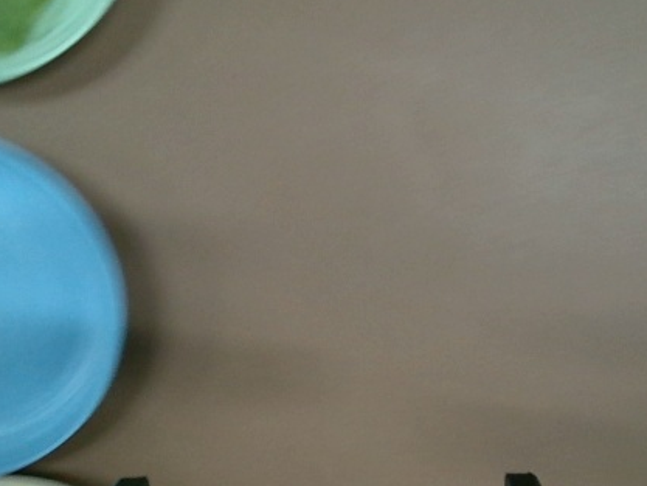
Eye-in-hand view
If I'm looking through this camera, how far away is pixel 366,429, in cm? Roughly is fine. approximately 37 cm
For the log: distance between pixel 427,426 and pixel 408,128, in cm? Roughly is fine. approximately 18 cm
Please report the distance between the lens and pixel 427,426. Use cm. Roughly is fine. approximately 37 cm
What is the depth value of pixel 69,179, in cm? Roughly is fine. approximately 35 cm
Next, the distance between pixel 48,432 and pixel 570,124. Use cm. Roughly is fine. approximately 36 cm
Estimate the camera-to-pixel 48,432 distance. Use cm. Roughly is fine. approximately 35 cm
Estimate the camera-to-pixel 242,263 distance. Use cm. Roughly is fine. approximately 36 cm
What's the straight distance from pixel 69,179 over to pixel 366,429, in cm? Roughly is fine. approximately 23 cm
